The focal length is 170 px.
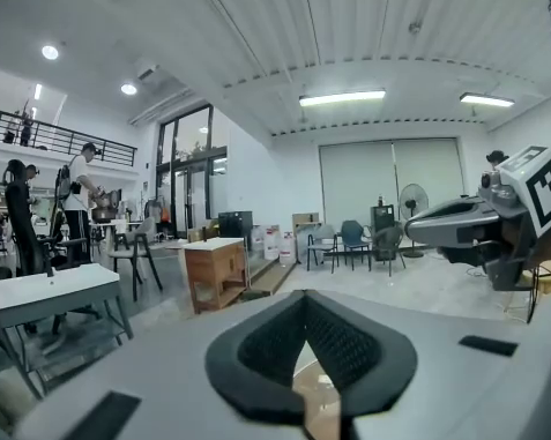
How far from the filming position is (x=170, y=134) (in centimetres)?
562.5

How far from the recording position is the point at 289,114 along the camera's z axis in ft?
9.53

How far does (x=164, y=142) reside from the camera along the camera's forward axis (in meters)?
5.72

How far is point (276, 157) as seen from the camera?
3903 mm

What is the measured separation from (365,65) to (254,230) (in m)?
3.40

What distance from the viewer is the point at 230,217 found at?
3.56 m

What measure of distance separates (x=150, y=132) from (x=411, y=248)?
29.322 feet

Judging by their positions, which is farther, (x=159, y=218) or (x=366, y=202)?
(x=159, y=218)

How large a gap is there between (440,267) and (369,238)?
4.668 ft

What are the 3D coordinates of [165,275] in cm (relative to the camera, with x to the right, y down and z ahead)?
(-149.7, 77.1, 220.8)

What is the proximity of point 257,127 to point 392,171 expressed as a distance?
3.05 m

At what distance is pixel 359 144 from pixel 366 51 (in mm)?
2292

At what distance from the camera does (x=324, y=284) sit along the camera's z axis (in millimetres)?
2337

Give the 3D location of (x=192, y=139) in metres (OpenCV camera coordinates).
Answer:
(-2.834, -2.606, 5.240)

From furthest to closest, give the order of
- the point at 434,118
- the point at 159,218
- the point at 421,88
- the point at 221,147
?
1. the point at 159,218
2. the point at 221,147
3. the point at 434,118
4. the point at 421,88

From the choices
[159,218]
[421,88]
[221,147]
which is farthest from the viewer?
[159,218]

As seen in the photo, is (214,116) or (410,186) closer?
(410,186)

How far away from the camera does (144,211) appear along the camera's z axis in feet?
17.18

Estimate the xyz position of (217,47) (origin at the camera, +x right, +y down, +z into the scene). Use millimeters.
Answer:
(-713, -1849, 1365)

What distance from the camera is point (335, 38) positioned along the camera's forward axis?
118.7 cm

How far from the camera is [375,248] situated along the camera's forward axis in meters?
2.82

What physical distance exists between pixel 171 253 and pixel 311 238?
297.4cm
